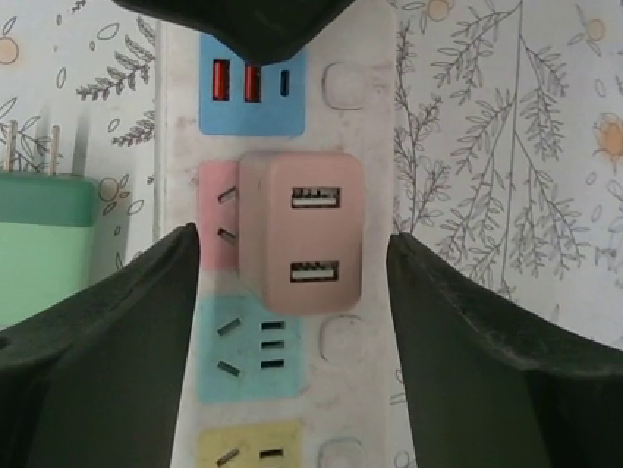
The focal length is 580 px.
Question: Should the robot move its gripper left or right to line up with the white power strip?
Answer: Right

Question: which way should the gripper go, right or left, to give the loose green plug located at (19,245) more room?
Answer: Right

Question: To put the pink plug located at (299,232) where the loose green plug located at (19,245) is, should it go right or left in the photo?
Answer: Left

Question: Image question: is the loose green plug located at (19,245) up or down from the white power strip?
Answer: Down

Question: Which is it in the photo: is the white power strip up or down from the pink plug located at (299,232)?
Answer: Up

